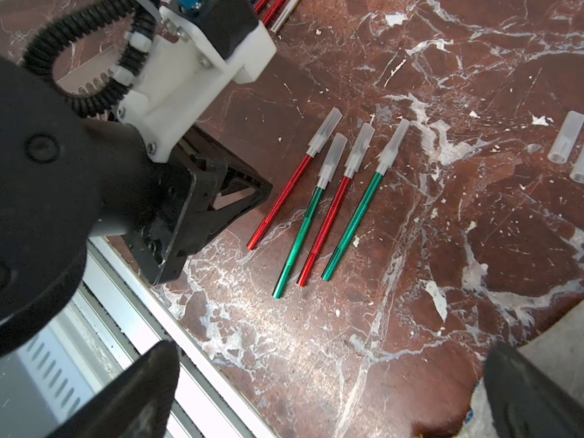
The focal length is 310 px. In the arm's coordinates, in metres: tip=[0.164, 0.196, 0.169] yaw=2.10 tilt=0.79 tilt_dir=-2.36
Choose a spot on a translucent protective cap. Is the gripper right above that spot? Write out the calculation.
Translucent protective cap: at (334, 117)
Where the gripper would land: (378, 307)
Error right in the picture ≈ -0.034 m
Error up in the picture ≈ 0.152 m
Picture right, in the arm's axes = (cos(yaw), sin(yaw)) = (cos(2.10), sin(2.10)) = (-0.505, 0.863)
Picture up, in the arm's axes = (-sin(yaw), cos(yaw)) = (-0.863, -0.505)
Move = error right × picture right + error up × picture up = -0.034 × (-0.505, 0.863) + 0.152 × (-0.863, -0.505) = (-0.114, -0.106) m
Target = tip + move = (0.164, 0.196) + (-0.114, -0.106) = (0.050, 0.090) m
Distance to move = √((-0.114)² + (-0.106)²) = 0.156 m
Lined up (within 0.02 m)? 0.156 ≥ 0.02, so no
